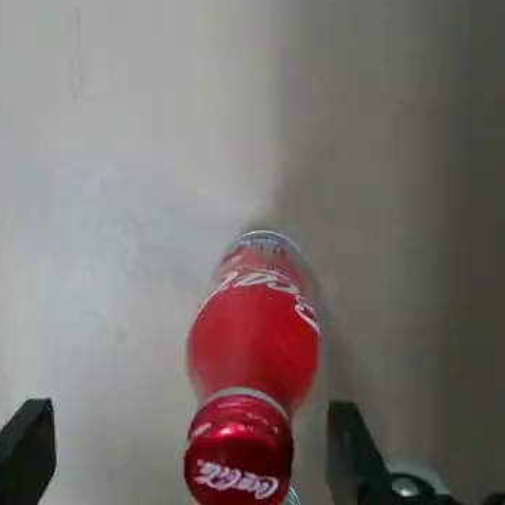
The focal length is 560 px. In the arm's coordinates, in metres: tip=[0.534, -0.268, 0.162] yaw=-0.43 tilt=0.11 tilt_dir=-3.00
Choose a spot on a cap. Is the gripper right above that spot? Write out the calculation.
Cap: pixel (238, 462)
Going straight down, the gripper lands at: (193, 418)
Error right in the picture ≈ 0.014 m
Error up in the picture ≈ -0.002 m
Picture right, in the arm's axes = (cos(yaw), sin(yaw)) = (cos(-0.43), sin(-0.43)) = (0.909, -0.417)
Picture up, in the arm's axes = (-sin(yaw), cos(yaw)) = (0.417, 0.909)
Move = error right × picture right + error up × picture up = 0.014 × (0.909, -0.417) + (-0.002) × (0.417, 0.909) = (0.012, -0.008) m
Goal = tip + move = (0.534, -0.268) + (0.012, -0.008) = (0.546, -0.276) m
Distance to move = √(0.012² + (-0.008)²) = 0.014 m
Lined up (within 0.02 m)? 0.014 < 0.02, so yes
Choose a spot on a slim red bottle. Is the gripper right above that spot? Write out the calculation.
Slim red bottle: pixel (253, 336)
Going straight down, the gripper lands at: (193, 418)
Error right in the picture ≈ 0.016 m
Error up in the picture ≈ 0.014 m
Picture right, in the arm's axes = (cos(yaw), sin(yaw)) = (cos(-0.43), sin(-0.43)) = (0.909, -0.417)
Picture up, in the arm's axes = (-sin(yaw), cos(yaw)) = (0.417, 0.909)
Move = error right × picture right + error up × picture up = 0.016 × (0.909, -0.417) + 0.014 × (0.417, 0.909) = (0.020, 0.006) m
Goal = tip + move = (0.534, -0.268) + (0.020, 0.006) = (0.554, -0.262) m
Distance to move = √(0.020² + 0.006²) = 0.021 m
Lined up (within 0.02 m)? 0.021 ≥ 0.02, so no
